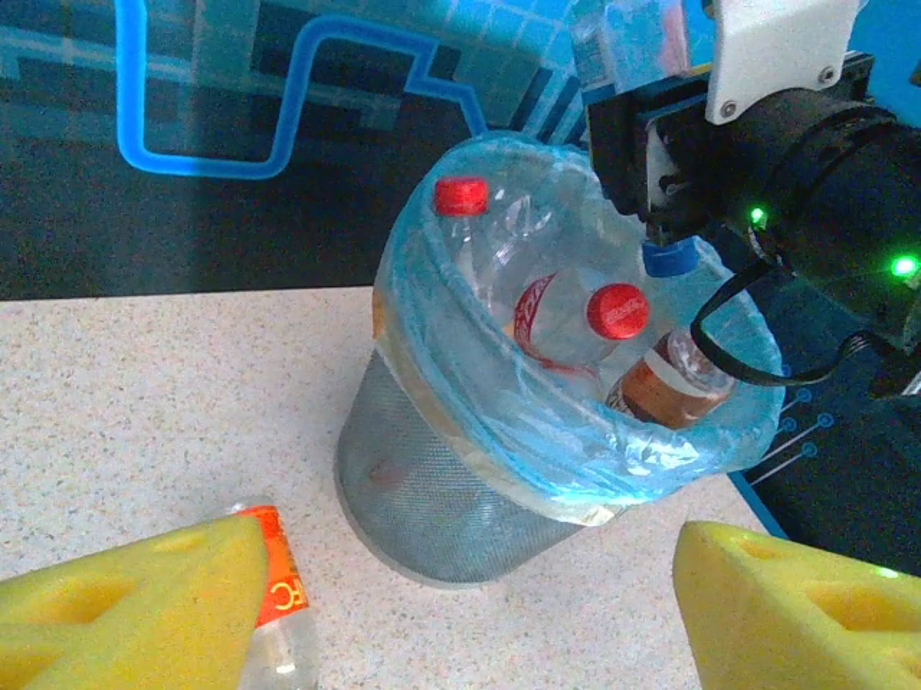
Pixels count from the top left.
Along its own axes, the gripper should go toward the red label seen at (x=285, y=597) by 4.8 inches to the left and 9.7 inches down.
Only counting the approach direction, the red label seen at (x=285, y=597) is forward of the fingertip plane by 7.2 inches.
